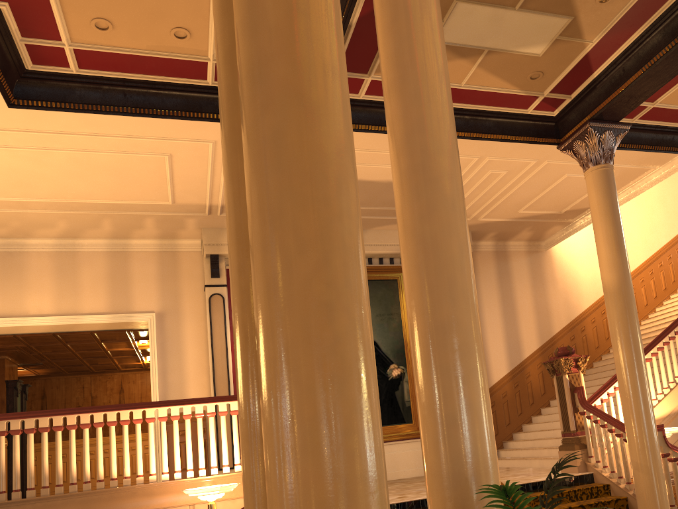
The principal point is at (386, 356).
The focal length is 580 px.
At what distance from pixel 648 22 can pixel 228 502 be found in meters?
6.75

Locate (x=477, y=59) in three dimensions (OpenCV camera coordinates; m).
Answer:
(0.96, -3.21, 6.21)

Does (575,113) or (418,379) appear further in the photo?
(575,113)

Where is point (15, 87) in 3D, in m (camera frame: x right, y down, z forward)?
(-3.65, -2.64, 5.64)

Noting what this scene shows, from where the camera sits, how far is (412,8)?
2.88 metres

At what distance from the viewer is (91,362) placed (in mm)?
13128

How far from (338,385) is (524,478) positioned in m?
7.01

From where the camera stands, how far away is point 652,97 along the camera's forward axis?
24.2 ft

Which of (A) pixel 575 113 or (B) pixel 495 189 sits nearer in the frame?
(A) pixel 575 113

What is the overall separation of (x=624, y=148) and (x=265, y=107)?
767cm

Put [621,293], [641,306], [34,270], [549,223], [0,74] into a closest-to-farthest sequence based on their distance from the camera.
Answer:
[0,74] → [621,293] → [34,270] → [549,223] → [641,306]

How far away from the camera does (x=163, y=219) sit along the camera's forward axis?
31.4 feet

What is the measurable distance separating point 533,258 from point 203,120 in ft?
28.2

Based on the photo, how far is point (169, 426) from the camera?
32.7ft

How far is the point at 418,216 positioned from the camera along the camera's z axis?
275 centimetres

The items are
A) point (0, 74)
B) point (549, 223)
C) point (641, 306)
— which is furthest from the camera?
point (641, 306)

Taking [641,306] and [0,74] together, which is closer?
[0,74]

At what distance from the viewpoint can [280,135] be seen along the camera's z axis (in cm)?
167

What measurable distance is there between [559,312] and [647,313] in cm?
245

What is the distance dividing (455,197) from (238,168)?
101 centimetres

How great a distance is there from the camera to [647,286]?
13.8 metres

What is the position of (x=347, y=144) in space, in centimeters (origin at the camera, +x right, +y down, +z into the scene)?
(-12, -65, 176)

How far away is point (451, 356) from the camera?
2625 millimetres
